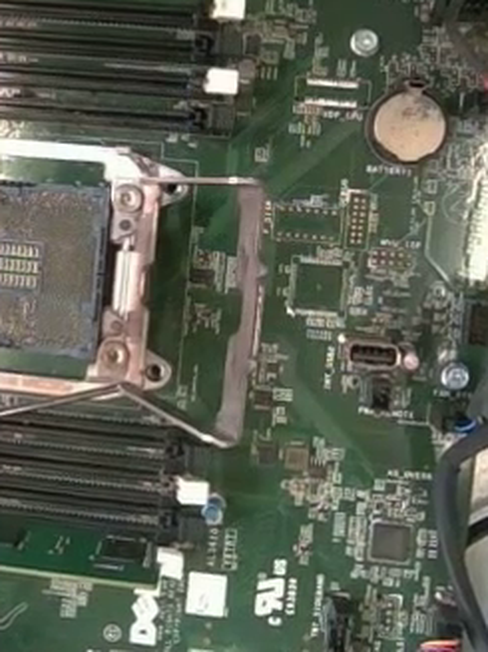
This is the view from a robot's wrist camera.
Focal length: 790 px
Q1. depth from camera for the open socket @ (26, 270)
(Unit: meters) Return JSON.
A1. {"answer_m": 0.232}

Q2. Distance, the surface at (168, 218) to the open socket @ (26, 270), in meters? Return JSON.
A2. {"answer_m": 0.046}

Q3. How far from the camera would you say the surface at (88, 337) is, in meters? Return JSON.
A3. {"answer_m": 0.234}

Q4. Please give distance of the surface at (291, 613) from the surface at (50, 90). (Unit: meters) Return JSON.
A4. {"answer_m": 0.175}

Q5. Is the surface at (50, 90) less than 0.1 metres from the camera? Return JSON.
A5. {"answer": false}

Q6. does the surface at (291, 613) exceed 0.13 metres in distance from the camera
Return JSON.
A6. {"answer": true}

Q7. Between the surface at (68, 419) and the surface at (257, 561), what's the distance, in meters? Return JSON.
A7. {"answer_m": 0.072}

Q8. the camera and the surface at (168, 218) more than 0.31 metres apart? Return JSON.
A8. {"answer": false}

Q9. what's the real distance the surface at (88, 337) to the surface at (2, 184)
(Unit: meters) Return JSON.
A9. {"answer_m": 0.053}

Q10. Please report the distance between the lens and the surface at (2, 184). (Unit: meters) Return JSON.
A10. {"answer_m": 0.228}

